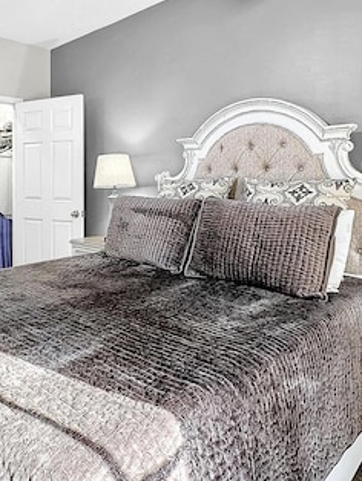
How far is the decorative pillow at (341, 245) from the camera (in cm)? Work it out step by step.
Endpoints: (346, 208), (334, 293)
Actual span: about 38.7 cm
Span in the image = sqrt((346 - 334)^2 + (293 - 208)^2) = 86 px
Focal length: about 440 px
Distance from the camera = focal length * actual span / span in the image = 440 * 38.7 / 86 = 198.0 cm
